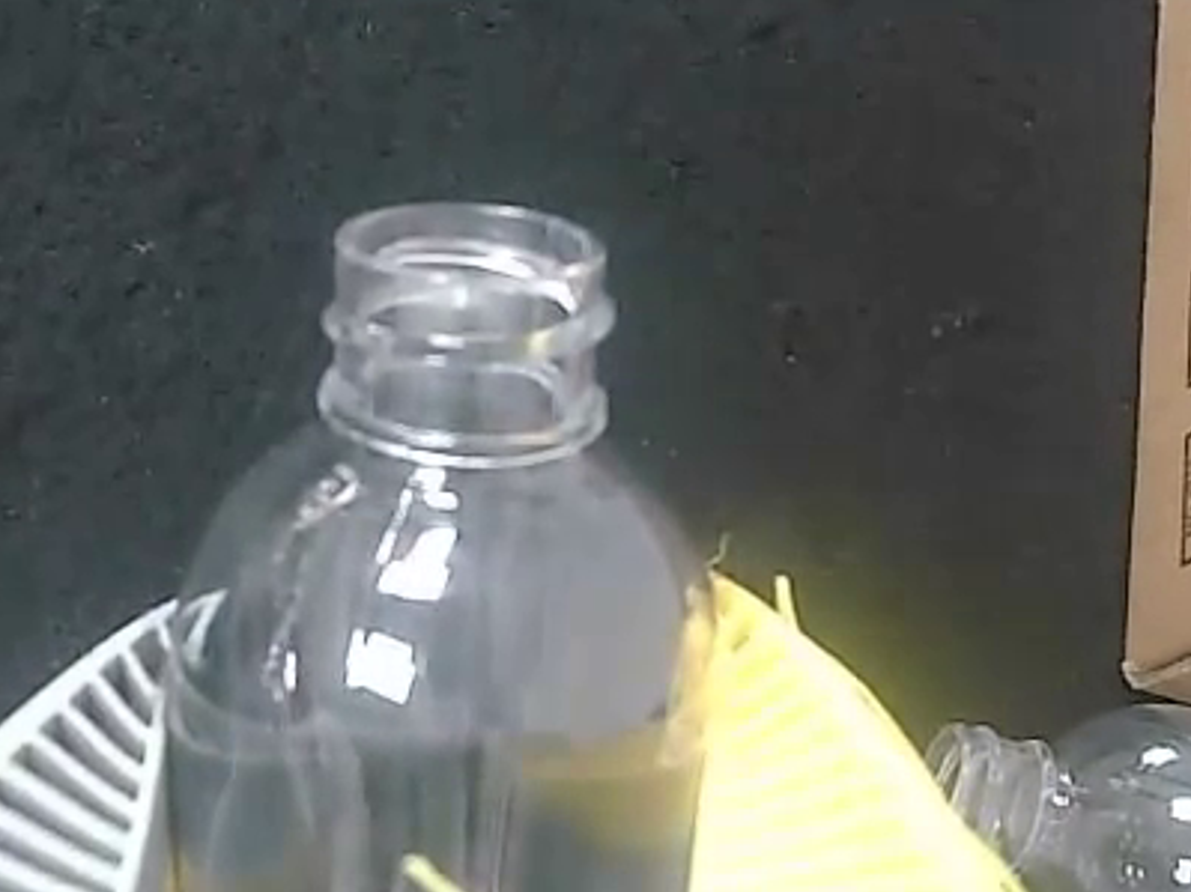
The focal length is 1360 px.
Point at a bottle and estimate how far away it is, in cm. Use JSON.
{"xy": [446, 624], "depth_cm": 9.7}
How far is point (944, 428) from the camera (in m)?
0.224
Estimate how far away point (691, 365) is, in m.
0.225
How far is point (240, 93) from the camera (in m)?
0.238
